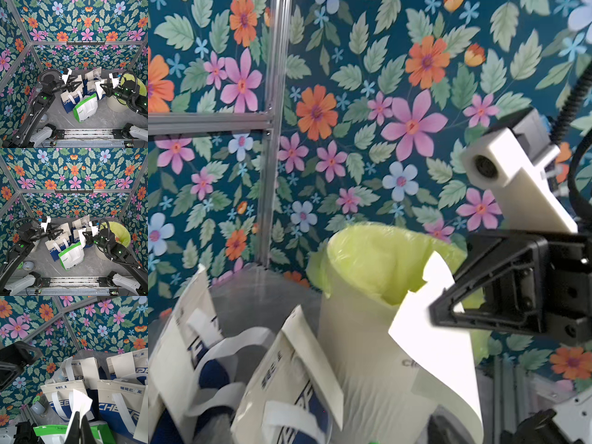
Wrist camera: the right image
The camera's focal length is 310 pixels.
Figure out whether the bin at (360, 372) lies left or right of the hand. right
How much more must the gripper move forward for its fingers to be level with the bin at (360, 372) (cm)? 26.4 centimetres
